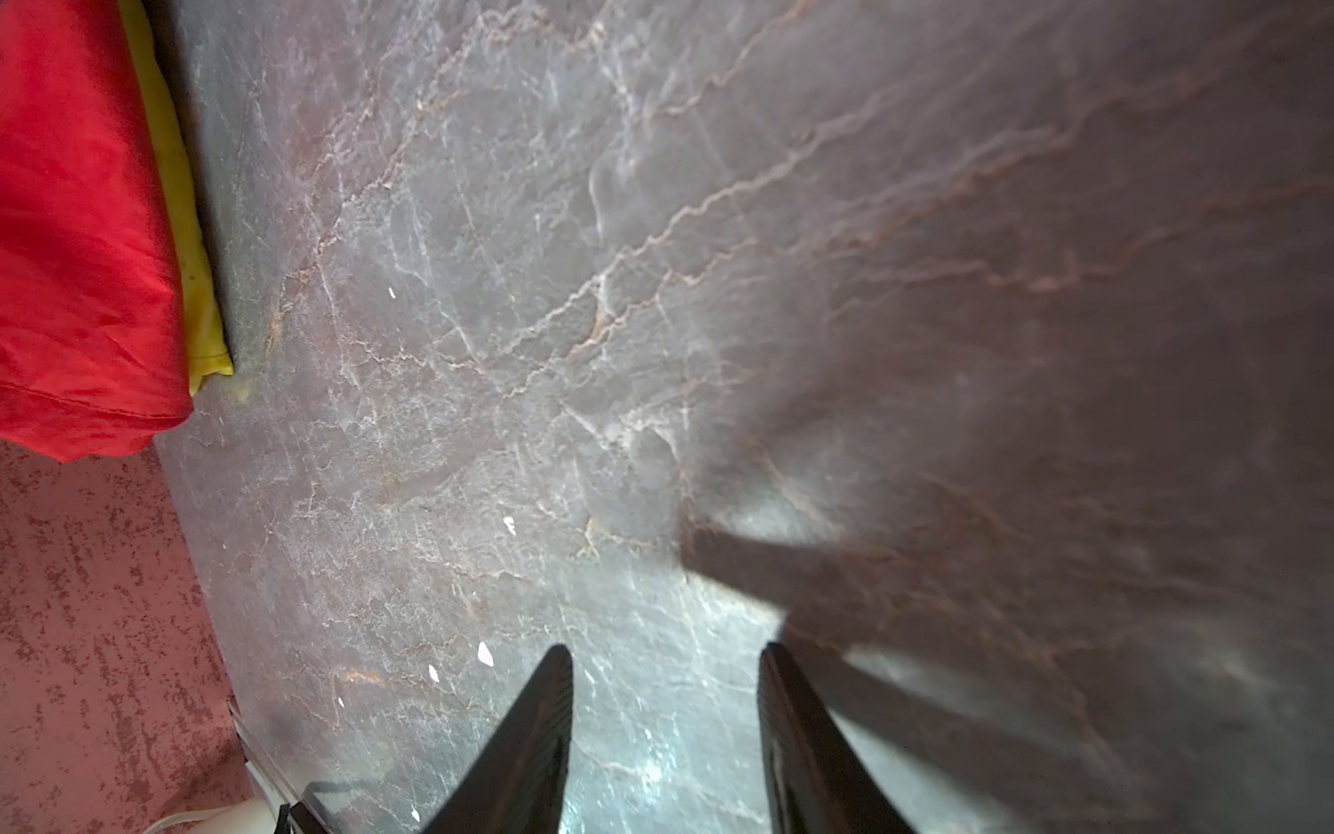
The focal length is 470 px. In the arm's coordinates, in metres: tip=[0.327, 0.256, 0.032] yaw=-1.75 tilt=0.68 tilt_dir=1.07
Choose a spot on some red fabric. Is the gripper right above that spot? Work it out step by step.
Red fabric: pixel (104, 195)
Where the gripper would land: (698, 624)
Offset right in the image: about -0.285 m
Offset up in the image: about 0.104 m
Image right, in the arm's axes = (cos(yaw), sin(yaw)) = (cos(-1.75), sin(-1.75)) = (-0.178, -0.984)
Image up, in the arm's axes = (-sin(yaw), cos(yaw)) = (0.984, -0.178)
Move = offset right * image right + offset up * image up = -0.285 * (-0.178, -0.984) + 0.104 * (0.984, -0.178) = (0.153, 0.262) m
Target = tip + move = (0.327, 0.256) + (0.153, 0.262) = (0.480, 0.518) m
Distance to move = sqrt(0.153^2 + 0.262^2) = 0.303 m
Lined up (within 0.02 m)? 0.303 >= 0.02, so no
